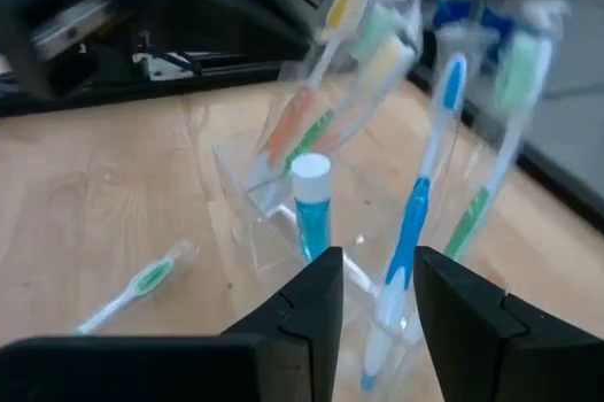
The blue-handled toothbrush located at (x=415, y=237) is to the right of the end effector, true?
yes

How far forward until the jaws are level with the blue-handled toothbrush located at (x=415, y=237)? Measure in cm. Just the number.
7.8

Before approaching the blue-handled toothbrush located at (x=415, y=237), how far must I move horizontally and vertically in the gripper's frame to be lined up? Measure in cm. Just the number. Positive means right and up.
(2.8, -3.2)

